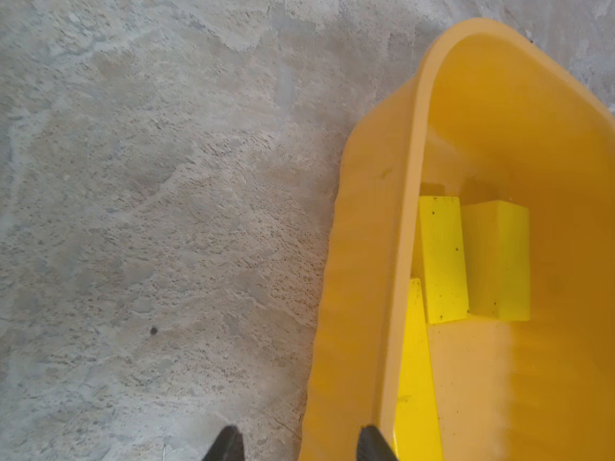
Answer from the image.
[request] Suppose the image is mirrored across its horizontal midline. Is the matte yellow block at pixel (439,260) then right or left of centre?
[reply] right
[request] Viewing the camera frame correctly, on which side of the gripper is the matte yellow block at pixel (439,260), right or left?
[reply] right
